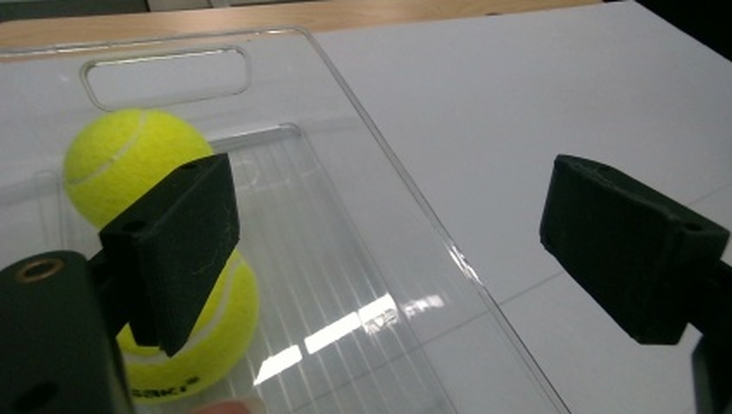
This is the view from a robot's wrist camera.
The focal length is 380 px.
Not the pixel distance, the real one: how far is the point at (94, 168) from the point at (496, 38), in inches? Reply in plain English.
Straight-line distance, the point at (94, 168) to the point at (496, 38): 16.4 inches.
I'd like the distance from the camera to the point at (496, 38). (Unit: inches) Reply in plain English.
The point at (496, 38) is at a depth of 16.8 inches.
closest to cam between the point at (157, 370) and the point at (94, 168)? Reply in plain English.
Comparing the point at (157, 370) and the point at (94, 168), the smaller distance from the camera belongs to the point at (157, 370).
please estimate depth for the point at (504, 342)
(Unit: inches) Reply in plain English.
In camera coordinates, the point at (504, 342) has a depth of 8.2 inches.
Please tell me whether the point at (31, 109) or the point at (301, 375) is farther from the camera. Reply in plain English.
Between the point at (301, 375) and the point at (31, 109), the one that lies farther from the camera is the point at (31, 109).
What's the z-distance of the point at (570, 330) from the camera, in inches? Reply in plain English.
From the lens, the point at (570, 330) is about 8.7 inches away.
How long would a straight line from the point at (570, 330) to the point at (31, 109) be, in inches? Reply in plain English.
Measured point to point, the point at (570, 330) and the point at (31, 109) are 14.5 inches apart.
Measure the point at (157, 370) to the point at (301, 375), straight line. (Unit: inches) Reply in plain English.
Straight-line distance, the point at (157, 370) to the point at (301, 375): 2.8 inches.
